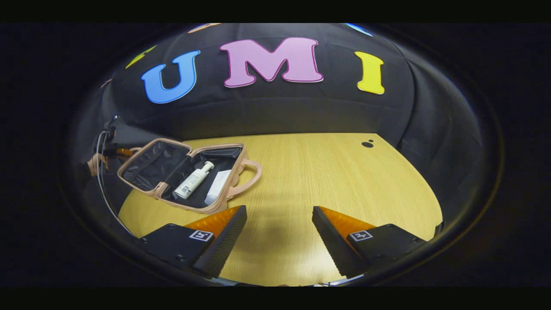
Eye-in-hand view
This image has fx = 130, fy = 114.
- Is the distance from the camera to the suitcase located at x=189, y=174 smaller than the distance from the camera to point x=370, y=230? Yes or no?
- No
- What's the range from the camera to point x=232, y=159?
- 46cm
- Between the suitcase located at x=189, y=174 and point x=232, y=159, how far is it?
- 17cm
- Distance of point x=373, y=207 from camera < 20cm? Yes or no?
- No
